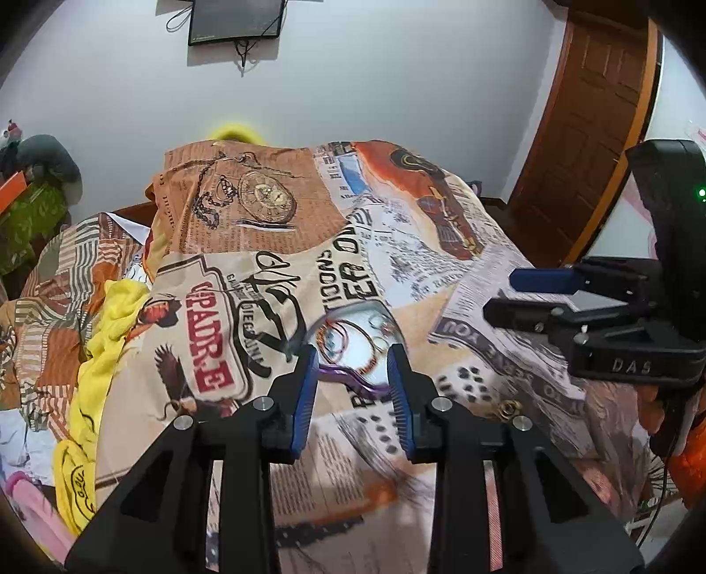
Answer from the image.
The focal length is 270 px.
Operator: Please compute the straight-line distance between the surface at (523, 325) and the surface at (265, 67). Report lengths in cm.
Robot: ~132.1cm
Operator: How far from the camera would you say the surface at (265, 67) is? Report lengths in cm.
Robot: ~86.8cm
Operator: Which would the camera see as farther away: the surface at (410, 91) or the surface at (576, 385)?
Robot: The surface at (410, 91)
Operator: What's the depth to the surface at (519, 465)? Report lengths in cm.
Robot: ~4.5cm
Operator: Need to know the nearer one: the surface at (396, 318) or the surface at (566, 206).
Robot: The surface at (396, 318)
